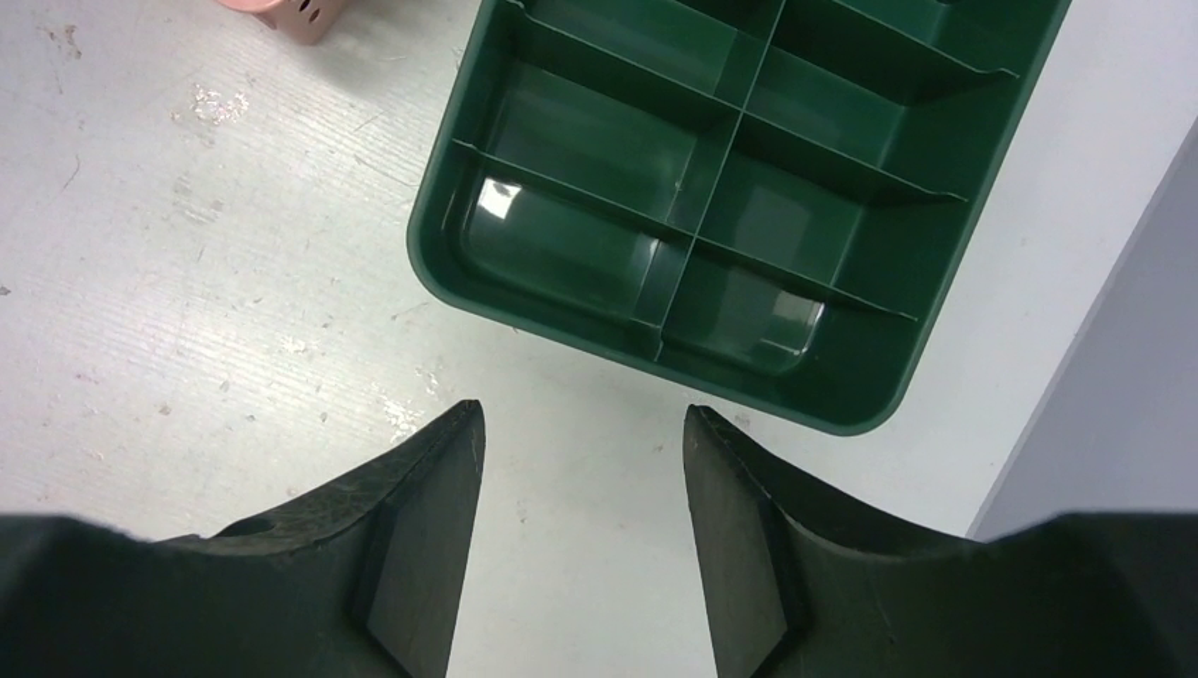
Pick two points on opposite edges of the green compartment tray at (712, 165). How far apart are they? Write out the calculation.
True size ≈ 23.5 cm
Edge pixels: (465, 53), (973, 225)
Apparent size = √((973 − 465)² + (225 − 53)²) = 536 px
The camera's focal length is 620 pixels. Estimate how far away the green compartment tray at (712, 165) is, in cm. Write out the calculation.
Depth = focal length × true size ÷ apparent size = 620 × 23.5 ÷ 536 = 27.2 cm
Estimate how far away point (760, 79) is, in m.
0.337
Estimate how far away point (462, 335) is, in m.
0.340
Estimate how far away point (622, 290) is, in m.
0.345
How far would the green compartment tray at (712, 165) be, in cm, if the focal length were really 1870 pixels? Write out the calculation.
Depth = focal length × true size ÷ apparent size = 1870 × 23.5 ÷ 536 = 82.0 cm
